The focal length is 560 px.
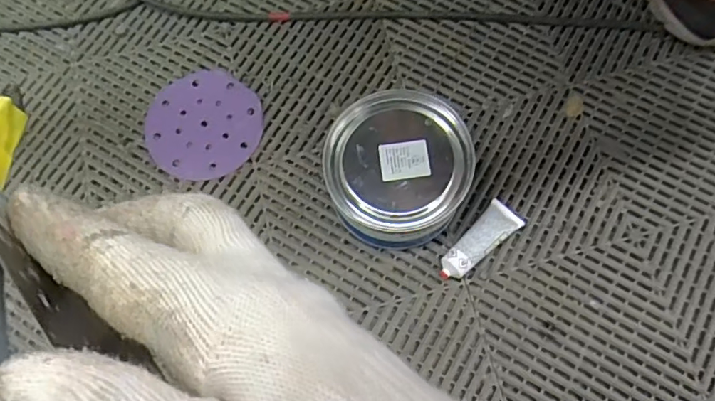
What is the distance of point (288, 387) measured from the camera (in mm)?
123

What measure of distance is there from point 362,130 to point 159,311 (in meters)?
0.442

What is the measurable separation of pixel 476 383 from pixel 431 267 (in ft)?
0.424

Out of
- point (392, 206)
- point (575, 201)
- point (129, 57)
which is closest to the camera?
point (392, 206)

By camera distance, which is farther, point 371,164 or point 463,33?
point 463,33

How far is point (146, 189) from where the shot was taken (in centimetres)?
64.6

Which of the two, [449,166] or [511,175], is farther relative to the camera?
[511,175]

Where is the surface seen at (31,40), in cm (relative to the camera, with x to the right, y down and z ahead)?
(-40.2, -19.7, 68.6)

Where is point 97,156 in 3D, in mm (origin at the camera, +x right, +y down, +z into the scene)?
(-305, -52, 653)

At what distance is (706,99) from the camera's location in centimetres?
63.4

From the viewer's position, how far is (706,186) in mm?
613

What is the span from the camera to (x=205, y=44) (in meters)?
0.688

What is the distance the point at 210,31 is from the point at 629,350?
1.974ft

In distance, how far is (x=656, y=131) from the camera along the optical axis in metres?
0.634

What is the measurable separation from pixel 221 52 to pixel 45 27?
223 millimetres

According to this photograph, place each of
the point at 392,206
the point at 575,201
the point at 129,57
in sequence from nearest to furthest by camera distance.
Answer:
the point at 392,206 → the point at 575,201 → the point at 129,57

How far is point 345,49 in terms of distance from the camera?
26.97 inches

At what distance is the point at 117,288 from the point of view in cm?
14.9

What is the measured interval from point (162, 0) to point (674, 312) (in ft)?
2.280

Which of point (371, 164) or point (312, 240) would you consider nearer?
point (371, 164)

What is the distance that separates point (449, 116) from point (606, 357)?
0.298 metres

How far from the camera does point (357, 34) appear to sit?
2.250ft

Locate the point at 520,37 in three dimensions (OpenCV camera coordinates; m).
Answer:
(0.198, -0.199, 0.677)
